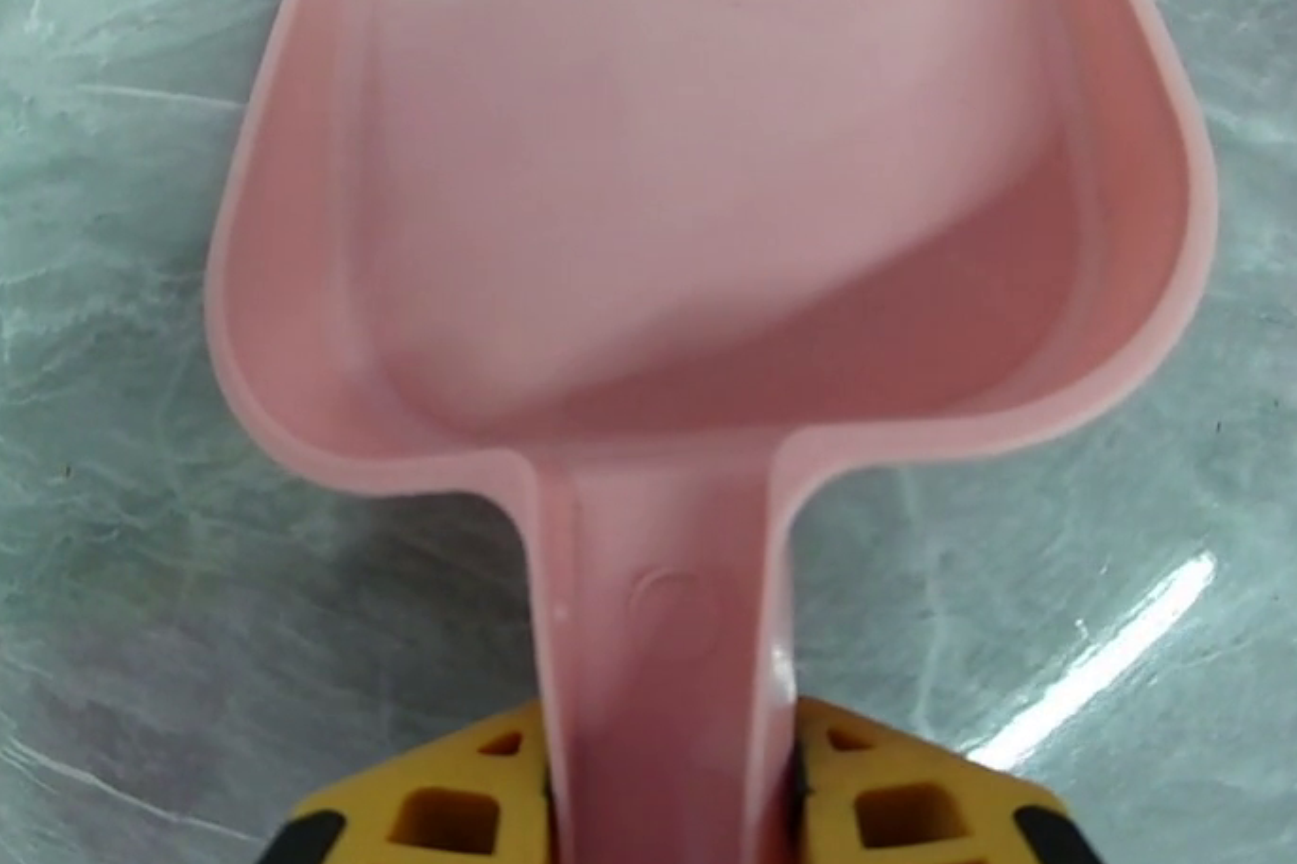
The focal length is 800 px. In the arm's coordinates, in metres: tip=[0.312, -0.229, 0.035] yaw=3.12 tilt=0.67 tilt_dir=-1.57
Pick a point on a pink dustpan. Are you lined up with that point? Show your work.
Pink dustpan: at (685, 180)
Where the gripper would land if it went straight down: (706, 729)
Offset right in the image ≈ -0.004 m
Offset up in the image ≈ 0.081 m
Image right, in the arm's axes = (cos(yaw), sin(yaw)) = (cos(3.12), sin(3.12)) = (-1.000, 0.022)
Image up, in the arm's axes = (-sin(yaw), cos(yaw)) = (-0.022, -1.000)
Move = offset right × image right + offset up × image up = -0.004 × (-1.000, 0.022) + 0.081 × (-0.022, -1.000) = (0.002, -0.081) m
Goal = tip + move = (0.312, -0.229) + (0.002, -0.081) = (0.314, -0.310) m
Distance to move = √(0.002² + (-0.081)²) = 0.081 m
Lined up (within 0.02 m)? 0.081 ≥ 0.02, so no
